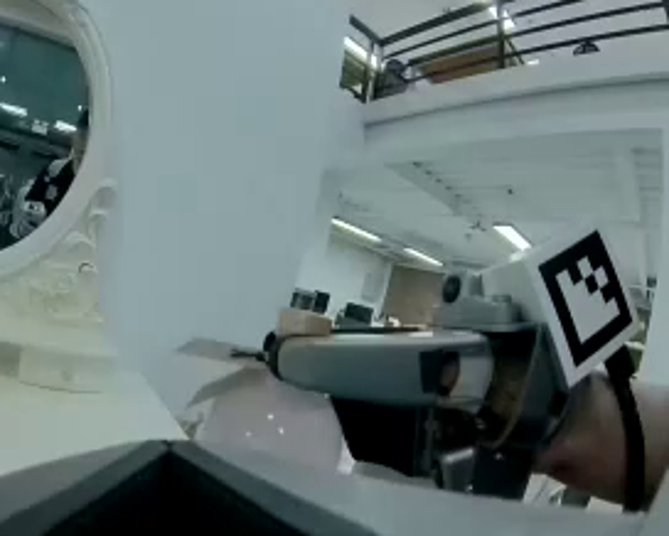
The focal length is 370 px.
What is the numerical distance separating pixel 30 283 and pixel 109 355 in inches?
8.75

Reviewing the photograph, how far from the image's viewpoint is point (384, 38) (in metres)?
3.663

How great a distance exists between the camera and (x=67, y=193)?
1.950ft

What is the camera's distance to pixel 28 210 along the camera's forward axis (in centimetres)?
55.4

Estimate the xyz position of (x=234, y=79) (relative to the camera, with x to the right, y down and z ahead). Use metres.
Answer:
(-0.216, -0.471, 0.851)

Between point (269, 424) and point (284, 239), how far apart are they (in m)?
0.891

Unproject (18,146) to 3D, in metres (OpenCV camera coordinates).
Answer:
(-0.596, -0.254, 0.525)

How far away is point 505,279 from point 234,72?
33.91 inches

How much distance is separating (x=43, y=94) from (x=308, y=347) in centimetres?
76.7

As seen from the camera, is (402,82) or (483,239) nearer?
(402,82)

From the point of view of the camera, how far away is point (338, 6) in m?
1.134

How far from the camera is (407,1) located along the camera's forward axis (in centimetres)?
435.1

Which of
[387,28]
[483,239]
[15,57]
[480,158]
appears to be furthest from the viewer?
[483,239]

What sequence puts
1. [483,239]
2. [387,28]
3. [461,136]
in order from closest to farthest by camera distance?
[461,136] → [387,28] → [483,239]

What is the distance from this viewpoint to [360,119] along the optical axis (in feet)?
11.607

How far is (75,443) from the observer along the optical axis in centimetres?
41.7

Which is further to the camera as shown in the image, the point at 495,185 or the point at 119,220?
the point at 495,185

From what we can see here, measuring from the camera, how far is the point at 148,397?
2.243 feet

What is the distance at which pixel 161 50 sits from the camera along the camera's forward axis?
687mm

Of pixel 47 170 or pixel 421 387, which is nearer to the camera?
pixel 421 387

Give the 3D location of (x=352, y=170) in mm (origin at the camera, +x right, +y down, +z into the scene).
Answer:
(210, -957, 3837)

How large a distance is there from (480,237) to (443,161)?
1.611 m

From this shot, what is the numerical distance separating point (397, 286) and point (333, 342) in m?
5.127
